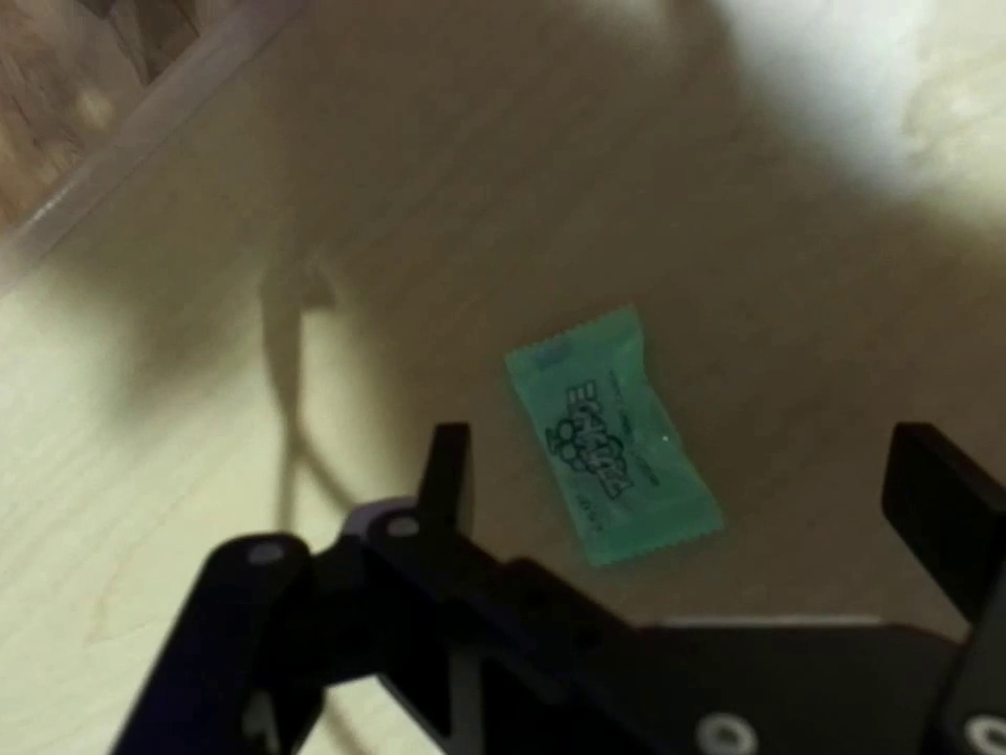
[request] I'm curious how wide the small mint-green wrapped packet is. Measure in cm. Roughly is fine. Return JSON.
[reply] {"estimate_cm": 3}
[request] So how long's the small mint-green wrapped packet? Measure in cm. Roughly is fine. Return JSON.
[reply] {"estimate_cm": 6}
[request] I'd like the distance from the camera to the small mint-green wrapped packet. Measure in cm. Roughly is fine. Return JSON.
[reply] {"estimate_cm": 19}
